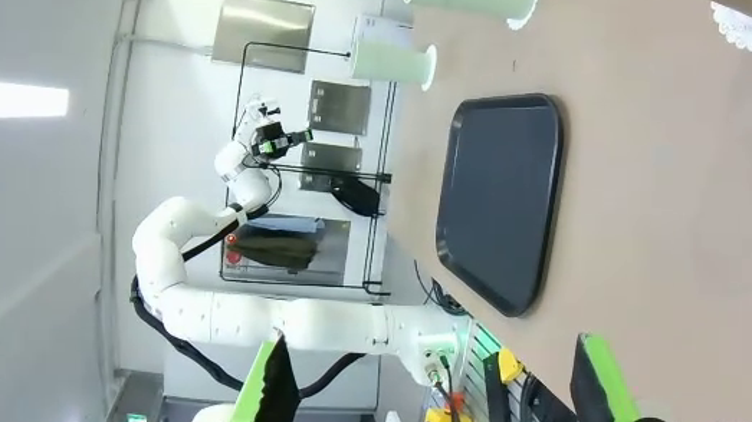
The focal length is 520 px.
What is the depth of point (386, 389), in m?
4.320
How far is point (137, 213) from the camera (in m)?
4.034
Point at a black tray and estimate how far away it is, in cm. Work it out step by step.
Position in the image: (503, 155)
Opposite edges: (483, 296), (513, 96)
Span in the image = √((513 − 483)² + (296 − 96)²) = 202 px
Physical span ≈ 26.4 cm
Distance = focal length × physical span / span in the image = 520 × 26.4 / 202 = 68.0 cm
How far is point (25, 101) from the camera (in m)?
2.283
